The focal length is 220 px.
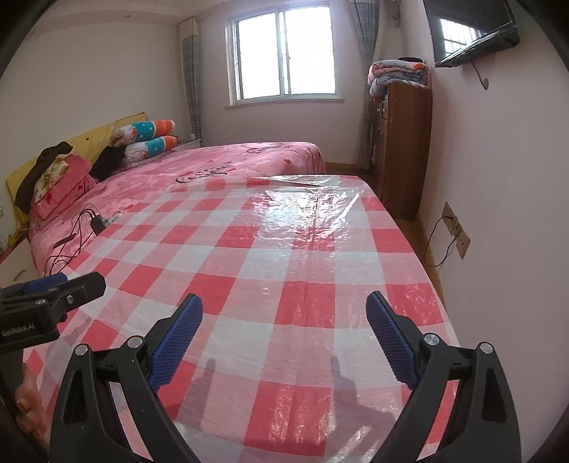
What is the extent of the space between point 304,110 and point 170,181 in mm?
1951

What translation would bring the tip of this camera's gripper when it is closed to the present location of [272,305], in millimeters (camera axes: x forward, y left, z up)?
(80, 15, -32)

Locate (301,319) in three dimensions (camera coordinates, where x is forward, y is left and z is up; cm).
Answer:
(19.2, -1.3, -7.7)

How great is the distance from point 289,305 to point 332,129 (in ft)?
8.29

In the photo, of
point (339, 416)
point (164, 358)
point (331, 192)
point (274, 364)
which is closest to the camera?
point (164, 358)

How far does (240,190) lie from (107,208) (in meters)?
0.85

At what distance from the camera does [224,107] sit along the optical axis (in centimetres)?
250.1

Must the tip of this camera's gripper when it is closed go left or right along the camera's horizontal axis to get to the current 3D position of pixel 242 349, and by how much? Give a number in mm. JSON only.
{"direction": "left", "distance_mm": 39}

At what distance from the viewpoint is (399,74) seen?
0.98 m

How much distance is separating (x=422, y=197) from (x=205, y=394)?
5.180 ft

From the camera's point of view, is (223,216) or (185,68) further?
(185,68)

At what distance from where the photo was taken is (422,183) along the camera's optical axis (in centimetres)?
127.9

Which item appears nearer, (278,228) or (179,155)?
(278,228)

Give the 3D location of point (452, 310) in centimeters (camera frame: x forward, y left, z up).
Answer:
(65.4, -66.2, -29.6)

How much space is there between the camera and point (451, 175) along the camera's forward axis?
815 millimetres

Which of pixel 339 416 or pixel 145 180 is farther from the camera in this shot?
pixel 145 180

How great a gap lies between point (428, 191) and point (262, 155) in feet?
3.47

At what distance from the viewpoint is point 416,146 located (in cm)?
116.6

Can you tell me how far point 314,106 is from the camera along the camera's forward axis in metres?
2.22

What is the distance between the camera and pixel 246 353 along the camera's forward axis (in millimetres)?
164

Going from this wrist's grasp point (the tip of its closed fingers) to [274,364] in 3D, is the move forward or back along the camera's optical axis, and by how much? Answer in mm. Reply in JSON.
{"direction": "forward", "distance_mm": 26}

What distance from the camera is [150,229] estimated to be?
36.5 cm

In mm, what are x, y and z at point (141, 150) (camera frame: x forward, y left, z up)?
(1654, 1394, 817)

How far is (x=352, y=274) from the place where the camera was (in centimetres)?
23.6

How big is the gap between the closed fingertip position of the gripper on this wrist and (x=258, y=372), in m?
0.08

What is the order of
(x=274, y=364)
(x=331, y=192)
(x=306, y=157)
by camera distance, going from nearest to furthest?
(x=274, y=364) < (x=331, y=192) < (x=306, y=157)

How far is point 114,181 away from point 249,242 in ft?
5.43
